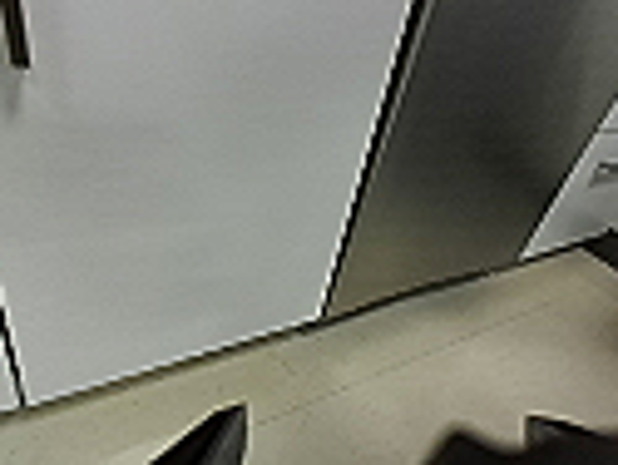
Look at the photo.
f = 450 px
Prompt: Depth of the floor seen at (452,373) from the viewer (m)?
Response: 0.937

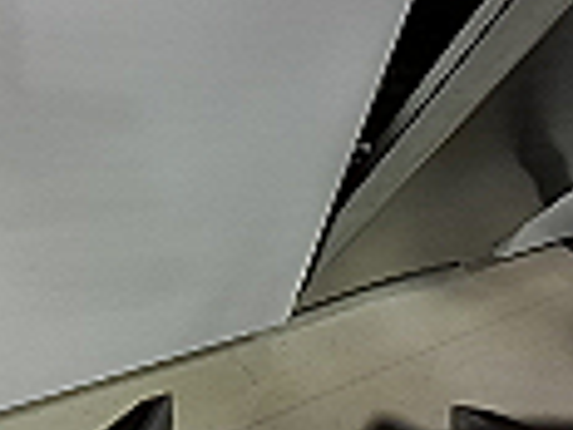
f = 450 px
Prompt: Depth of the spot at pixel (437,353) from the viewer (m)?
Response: 0.955

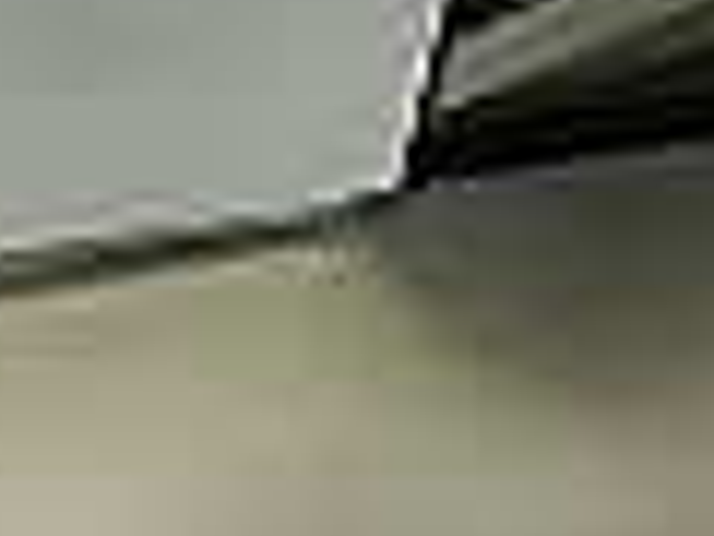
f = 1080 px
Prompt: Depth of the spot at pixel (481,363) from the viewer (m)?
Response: 0.930

